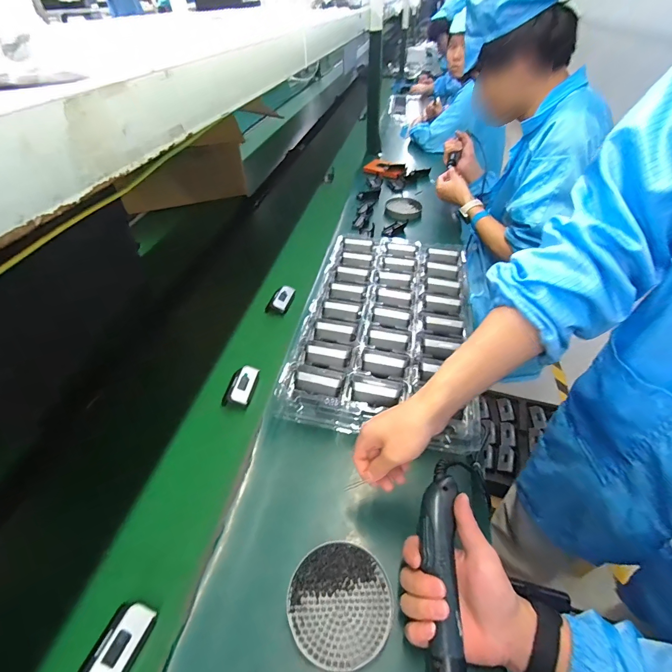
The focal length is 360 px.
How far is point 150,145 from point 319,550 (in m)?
0.45

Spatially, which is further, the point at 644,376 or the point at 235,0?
the point at 235,0

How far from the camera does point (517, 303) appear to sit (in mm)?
348

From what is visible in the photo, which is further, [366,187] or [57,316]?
[366,187]

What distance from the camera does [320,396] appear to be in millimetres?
530

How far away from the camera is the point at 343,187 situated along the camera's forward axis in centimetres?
124.4

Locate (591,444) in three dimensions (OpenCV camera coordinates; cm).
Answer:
(32.7, 13.9, 46.0)

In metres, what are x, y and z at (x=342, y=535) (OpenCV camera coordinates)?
(0.009, 0.257, 0.464)

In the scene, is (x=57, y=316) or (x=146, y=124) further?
(x=57, y=316)

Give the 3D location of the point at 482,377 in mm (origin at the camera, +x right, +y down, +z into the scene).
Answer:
(151, 42, 370)

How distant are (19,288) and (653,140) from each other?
858 mm

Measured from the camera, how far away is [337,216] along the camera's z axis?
42.32 inches

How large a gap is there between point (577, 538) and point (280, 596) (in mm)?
435

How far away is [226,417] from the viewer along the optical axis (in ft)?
1.92

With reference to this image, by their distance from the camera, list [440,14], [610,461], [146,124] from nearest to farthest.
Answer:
1. [146,124]
2. [610,461]
3. [440,14]

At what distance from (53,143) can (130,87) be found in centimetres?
8.2

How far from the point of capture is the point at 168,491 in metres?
0.49

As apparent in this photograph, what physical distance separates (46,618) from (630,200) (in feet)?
2.77

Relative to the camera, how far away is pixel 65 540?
1.820 feet

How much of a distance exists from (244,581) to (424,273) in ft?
2.06

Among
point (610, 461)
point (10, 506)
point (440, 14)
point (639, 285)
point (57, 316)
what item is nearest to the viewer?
point (639, 285)

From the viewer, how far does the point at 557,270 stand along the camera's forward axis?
13.27 inches

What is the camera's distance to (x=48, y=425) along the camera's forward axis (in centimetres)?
59.6
